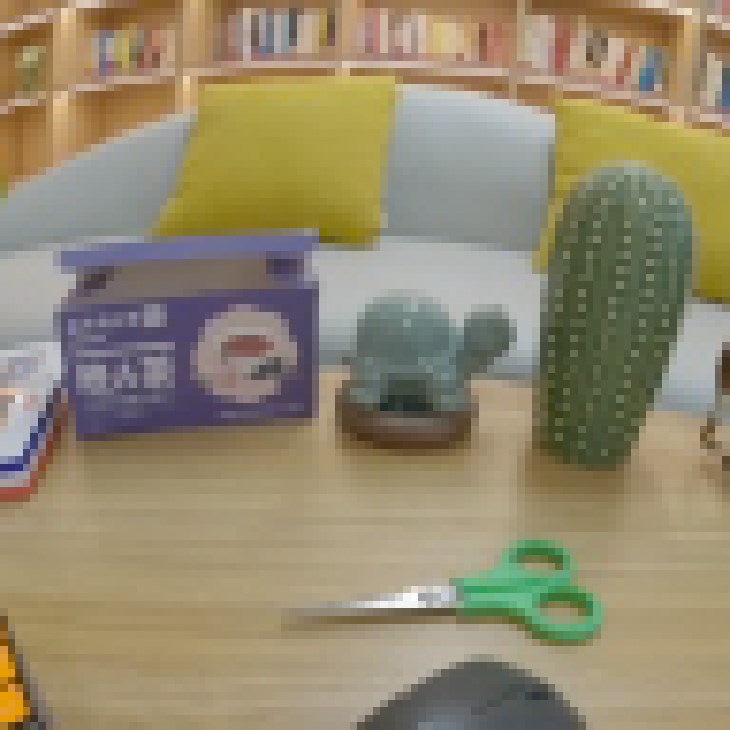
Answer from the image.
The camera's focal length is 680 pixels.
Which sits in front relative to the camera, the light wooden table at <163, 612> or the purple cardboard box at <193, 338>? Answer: The light wooden table.
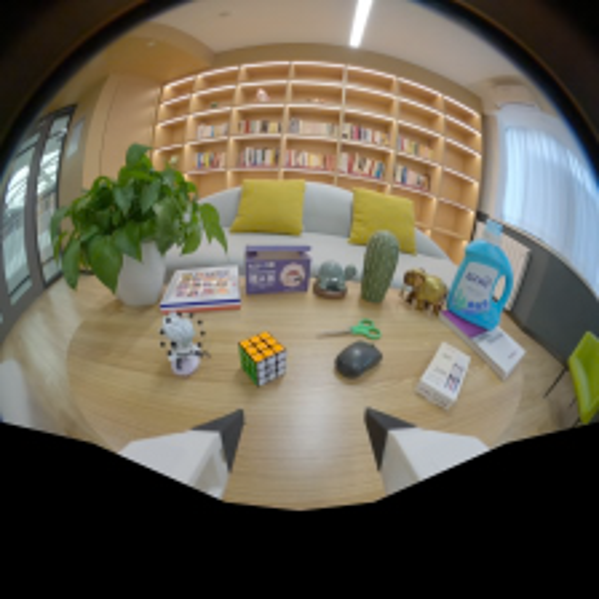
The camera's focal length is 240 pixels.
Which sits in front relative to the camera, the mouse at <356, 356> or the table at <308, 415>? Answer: The table.
